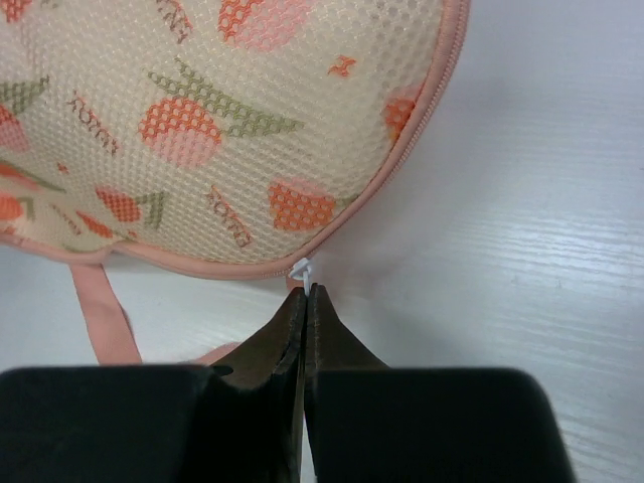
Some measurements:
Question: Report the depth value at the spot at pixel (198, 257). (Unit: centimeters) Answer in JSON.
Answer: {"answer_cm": 15.6}

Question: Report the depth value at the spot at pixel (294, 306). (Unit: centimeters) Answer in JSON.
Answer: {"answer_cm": 11.9}

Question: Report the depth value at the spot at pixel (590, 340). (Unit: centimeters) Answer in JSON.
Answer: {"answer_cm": 15.6}

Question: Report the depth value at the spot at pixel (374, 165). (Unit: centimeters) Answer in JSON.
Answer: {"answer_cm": 12.9}

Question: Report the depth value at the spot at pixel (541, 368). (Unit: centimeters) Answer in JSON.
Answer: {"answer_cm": 16.0}

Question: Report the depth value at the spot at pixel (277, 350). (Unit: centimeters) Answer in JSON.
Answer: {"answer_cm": 8.7}

